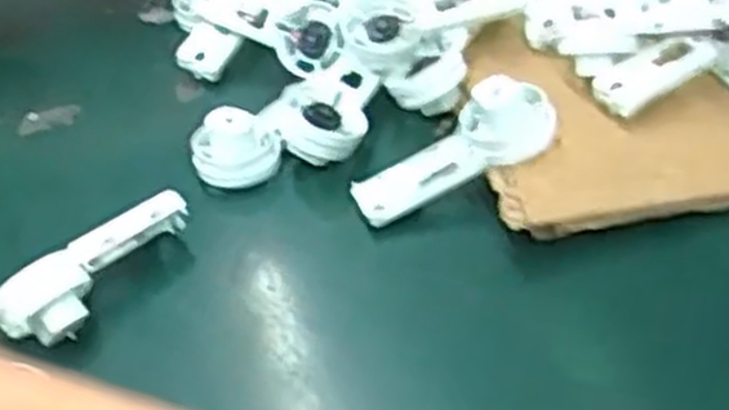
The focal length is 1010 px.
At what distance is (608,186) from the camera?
423 mm

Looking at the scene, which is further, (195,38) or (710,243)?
(195,38)

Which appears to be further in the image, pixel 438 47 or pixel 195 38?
pixel 195 38

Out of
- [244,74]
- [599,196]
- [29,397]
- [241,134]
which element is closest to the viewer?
[29,397]

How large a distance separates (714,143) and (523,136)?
0.278ft

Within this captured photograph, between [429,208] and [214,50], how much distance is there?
0.191 meters

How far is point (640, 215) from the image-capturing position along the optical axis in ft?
1.363

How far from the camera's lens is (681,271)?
1.352 ft

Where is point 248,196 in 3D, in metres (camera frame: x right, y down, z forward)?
(-0.055, -0.004, 0.474)

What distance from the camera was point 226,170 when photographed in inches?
18.95

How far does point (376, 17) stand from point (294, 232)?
13.4cm

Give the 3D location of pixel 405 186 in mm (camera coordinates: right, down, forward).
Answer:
(18, -8, 449)

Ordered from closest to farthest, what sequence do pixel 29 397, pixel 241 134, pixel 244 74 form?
pixel 29 397, pixel 241 134, pixel 244 74

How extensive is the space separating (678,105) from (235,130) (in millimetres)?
206

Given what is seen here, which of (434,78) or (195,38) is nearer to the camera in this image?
(434,78)

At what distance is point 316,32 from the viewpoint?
54.8 cm

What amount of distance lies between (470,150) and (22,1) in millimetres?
391

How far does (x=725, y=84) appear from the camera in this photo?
0.471 m

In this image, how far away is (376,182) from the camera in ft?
1.481

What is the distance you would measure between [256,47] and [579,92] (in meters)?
0.183

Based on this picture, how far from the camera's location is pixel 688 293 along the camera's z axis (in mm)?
404

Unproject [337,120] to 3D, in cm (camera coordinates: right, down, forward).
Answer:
(-1.3, -4.0, 48.6)

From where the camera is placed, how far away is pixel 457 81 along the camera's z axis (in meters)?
0.501
